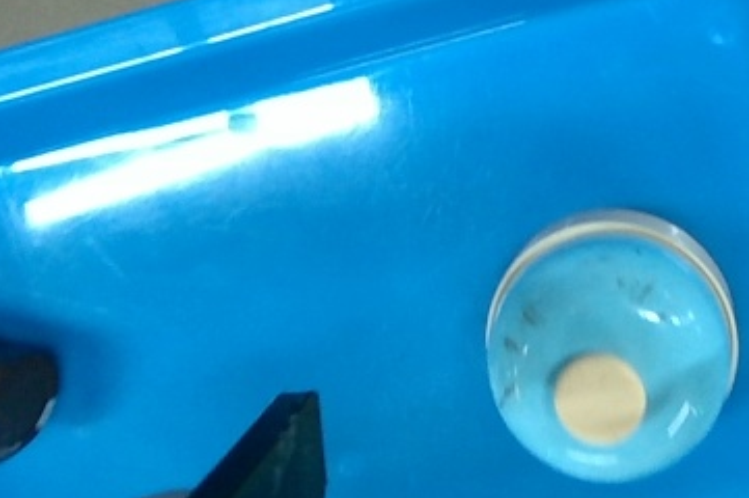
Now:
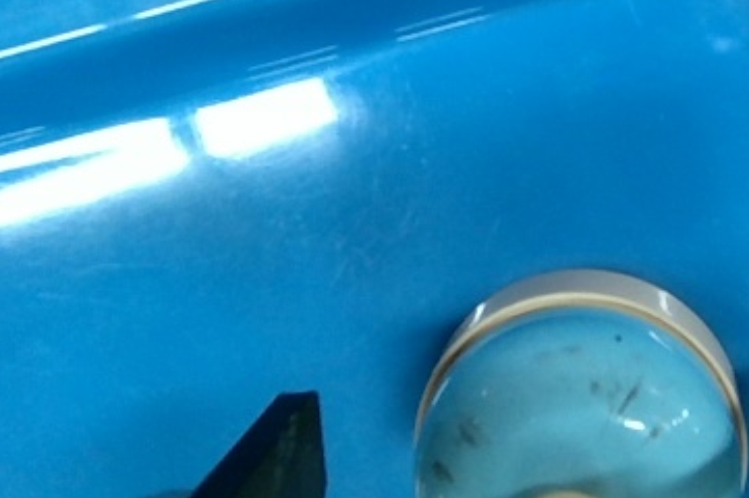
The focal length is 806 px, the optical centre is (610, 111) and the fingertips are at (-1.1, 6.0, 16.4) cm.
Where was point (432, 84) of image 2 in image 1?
[477, 77]
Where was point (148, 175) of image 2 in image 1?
[242, 152]
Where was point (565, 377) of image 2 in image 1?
[599, 276]
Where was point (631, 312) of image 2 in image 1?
[649, 237]
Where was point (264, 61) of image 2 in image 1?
[333, 63]
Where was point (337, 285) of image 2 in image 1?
[415, 228]
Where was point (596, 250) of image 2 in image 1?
[622, 195]
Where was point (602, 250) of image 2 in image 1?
[627, 195]
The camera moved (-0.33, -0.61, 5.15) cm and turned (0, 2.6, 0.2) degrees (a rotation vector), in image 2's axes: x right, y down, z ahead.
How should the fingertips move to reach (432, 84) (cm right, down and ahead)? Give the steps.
In image 1: (477, 77)
Lens distortion: small
Corrected for the turn = (477, 77) rotated by (0, -2.6, -0.2) degrees = (439, 77)
Parallax in x = 439 - 432 = 7 px, too small to triangulate
Depth by eye ≈ 16.0 cm
Right of the camera = (x - centre x) × depth / focal length = (432 - 610) × 16.0 / 806 = -3.5 cm
Down from the camera = (y - centre y) × depth / focal length = (84 - 111) × 16.0 / 806 = -0.5 cm
From the fingertips = (right, down, depth) - fingertips = (-3.5, -0.5, 16.0) - (-1.1, 6.0, 16.4) = (-2.4, -6.5, -0.4) cm
Would the fingertips close on that exact spot? no
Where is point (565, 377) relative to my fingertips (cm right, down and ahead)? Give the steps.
In image 1: (599, 276)
Lens distortion: small
Corrected for the turn = (599, 276) rotated by (0, -2.6, -0.2) degrees = (563, 276)
Parallax in y = 276 - 377 = -101 px
Pixels from centre = 276 - 111 = 165 px
Depth = (focal length × move down - pixels from centre × move ahead) / parallax = (806 × (-0.61) - 165 × 5.15) / (-101) = (-491.66 - 849.75) / (-101) = -1341.41 / (-101) = 13.3 cm
Right of the camera = (x - centre x) × depth / focal length = (565 - 610) × 13.3 / 806 = -0.7 cm
Down from the camera = (y - centre y) × depth / focal length = (377 - 111) × 13.3 / 806 = 4.4 cm
From the fingertips = (right, down, depth) - fingertips = (-0.7, 4.4, 13.3) - (-1.1, 6.0, 16.4) = (0.4, -1.6, -3.1) cm
Would the fingertips close on that exact spot? no
